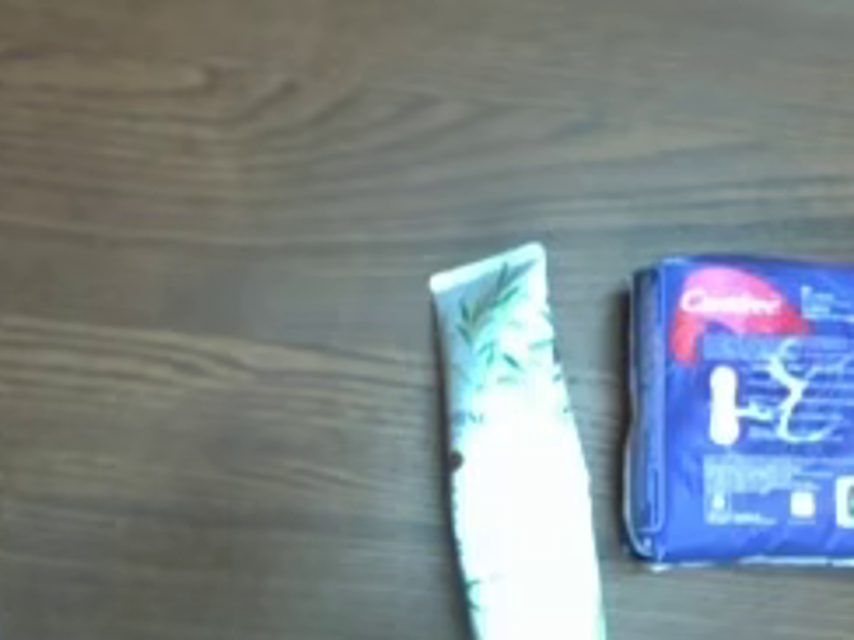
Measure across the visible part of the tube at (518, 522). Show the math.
Physical span ≈ 5.3 cm
Endpoints: (457, 530), (589, 515)
Span in pixels = √((589 - 457)² + (530 - 515)²) = 133 px
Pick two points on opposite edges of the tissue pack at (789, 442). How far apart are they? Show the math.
Physical span ≈ 12.1 cm
Endpoints: (786, 561), (795, 264)
Span in pixels = √((795 - 786)² + (561 - 264)²) = 297 px
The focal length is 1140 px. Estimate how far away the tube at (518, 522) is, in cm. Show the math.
Depth = focal length × physical span / span in pixels = 1140 × 5.3 / 133 = 45.4 cm
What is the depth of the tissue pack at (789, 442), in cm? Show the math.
Depth = focal length × physical span / span in pixels = 1140 × 12.1 / 297 = 46.4 cm
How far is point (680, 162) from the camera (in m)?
0.544
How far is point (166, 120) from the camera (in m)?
0.509
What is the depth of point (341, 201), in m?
0.513
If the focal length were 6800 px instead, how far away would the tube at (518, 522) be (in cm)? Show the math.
Depth = focal length × physical span / span in pixels = 6800 × 5.3 / 133 = 271.0 cm
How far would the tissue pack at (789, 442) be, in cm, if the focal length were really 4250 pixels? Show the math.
Depth = focal length × physical span / span in pixels = 4250 × 12.1 / 297 = 173.1 cm
